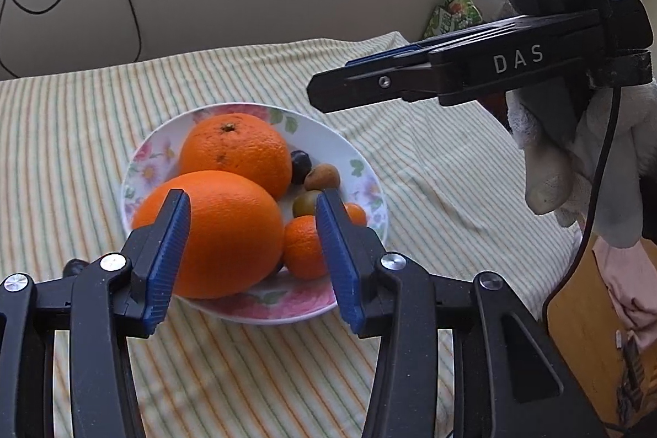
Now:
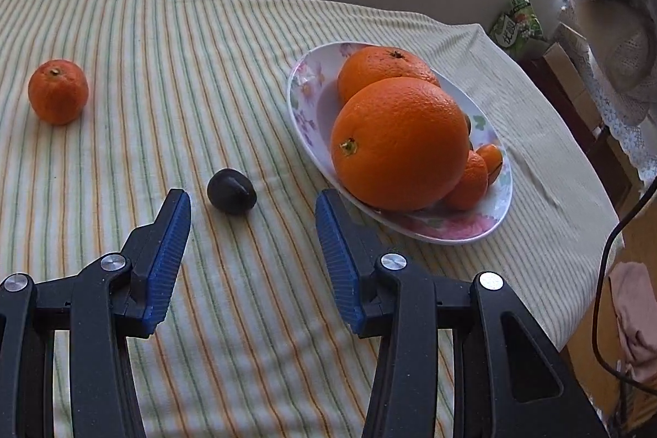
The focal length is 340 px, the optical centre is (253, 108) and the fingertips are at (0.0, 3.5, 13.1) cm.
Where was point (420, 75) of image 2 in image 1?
[246, 150]
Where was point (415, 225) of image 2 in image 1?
[246, 304]
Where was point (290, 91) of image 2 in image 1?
[127, 180]
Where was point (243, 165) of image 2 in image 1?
[99, 250]
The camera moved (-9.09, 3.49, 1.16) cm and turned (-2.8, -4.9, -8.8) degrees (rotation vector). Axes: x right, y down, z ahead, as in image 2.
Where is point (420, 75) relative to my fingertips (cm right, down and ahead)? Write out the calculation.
Same point in image 1: (246, 150)
Lens distortion: too large to triangulate
Depth by eye: about 19.1 cm
Right of the camera: about 10.2 cm
Down from the camera: about -2.0 cm
From the fingertips = (right, down, depth) - fingertips = (10.2, -2.0, 19.1) - (0.0, 3.5, 13.1) = (10.2, -5.5, 6.0) cm
Between the fingers? no
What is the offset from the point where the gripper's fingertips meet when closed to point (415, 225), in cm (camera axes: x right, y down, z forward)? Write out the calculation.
Same point in image 1: (246, 304)
Lens distortion: too large to triangulate
Depth by eye: about 15.3 cm
Right of the camera: about 8.3 cm
Down from the camera: about 6.0 cm
From the fingertips = (right, down, depth) - fingertips = (8.3, 6.0, 15.3) - (0.0, 3.5, 13.1) = (8.3, 2.5, 2.2) cm
Between the fingers? no
